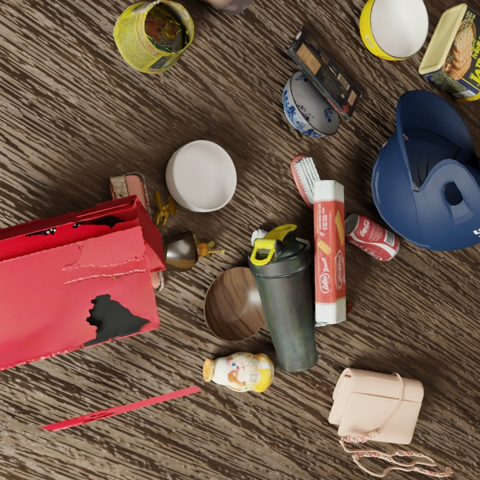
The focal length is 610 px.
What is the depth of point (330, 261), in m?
0.944
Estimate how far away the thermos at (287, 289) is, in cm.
95.0
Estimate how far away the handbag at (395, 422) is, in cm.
104.4
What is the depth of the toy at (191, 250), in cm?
92.5
